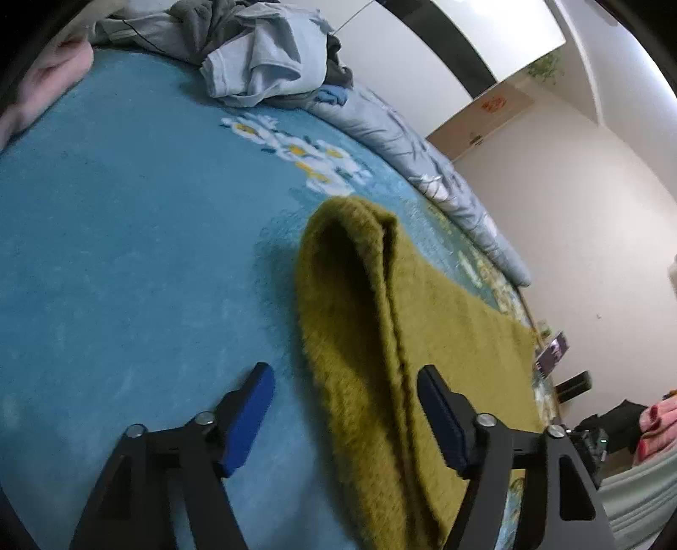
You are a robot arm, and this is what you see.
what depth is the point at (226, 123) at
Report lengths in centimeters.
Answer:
19.9 centimeters
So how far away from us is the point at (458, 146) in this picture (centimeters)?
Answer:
258.5 centimeters
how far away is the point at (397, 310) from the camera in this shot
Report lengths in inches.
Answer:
5.2 inches
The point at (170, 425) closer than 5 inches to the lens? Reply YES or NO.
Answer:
YES
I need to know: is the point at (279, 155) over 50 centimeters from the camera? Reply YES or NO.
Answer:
NO
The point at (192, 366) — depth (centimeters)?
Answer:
9.6 centimeters
